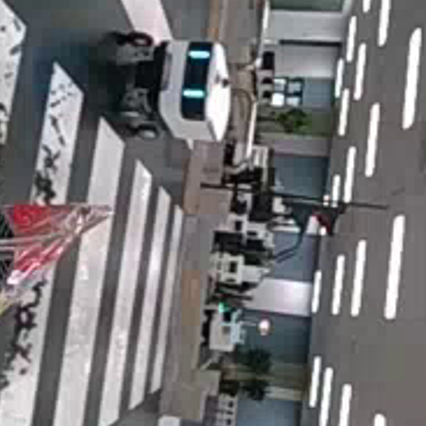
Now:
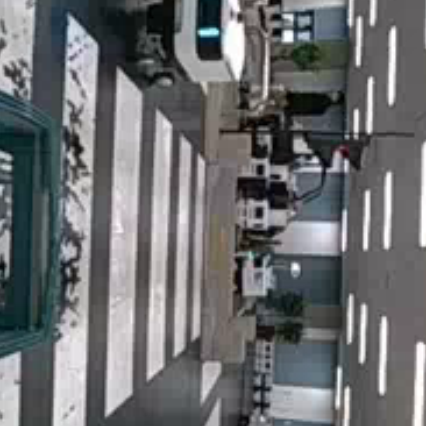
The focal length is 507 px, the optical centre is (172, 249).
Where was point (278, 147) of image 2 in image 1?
[257, 206]
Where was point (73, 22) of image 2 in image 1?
[59, 71]
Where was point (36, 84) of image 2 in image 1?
[12, 128]
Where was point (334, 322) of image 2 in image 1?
[299, 383]
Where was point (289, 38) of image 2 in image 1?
[279, 101]
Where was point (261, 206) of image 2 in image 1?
[236, 260]
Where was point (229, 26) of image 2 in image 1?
[214, 90]
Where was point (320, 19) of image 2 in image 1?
[309, 88]
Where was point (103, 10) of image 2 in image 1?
[92, 62]
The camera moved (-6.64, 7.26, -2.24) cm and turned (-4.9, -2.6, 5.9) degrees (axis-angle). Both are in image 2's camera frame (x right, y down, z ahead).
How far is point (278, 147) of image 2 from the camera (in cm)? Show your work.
Match in image 1: (257, 206)
Lens distortion: small
With the camera's turn undone = (257, 206) rotated by (4.9, 2.6, -5.9) degrees = (275, 151)
Disparity in y = 151 - 147 = 4 px, too small to triangulate
Depth ≈ 972.4 cm
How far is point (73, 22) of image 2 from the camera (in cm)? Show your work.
Match in image 1: (59, 71)
Lens distortion: small
With the camera's turn undone = (59, 71) rotated by (4.9, 2.6, -5.9) degrees = (59, 35)
Disparity in x = 59 - 73 = -14 px
Pixels from centre = 59 - 172 = -113 px
Depth = (focal length * move right - pixels from centre * move ahead) / disparity = (507 * (-6.64) - (-113) * (-2.24)) / (-14) = (-3366.48 - 253.12) / (-14) = -3619.6 / (-14) = 258.5 cm
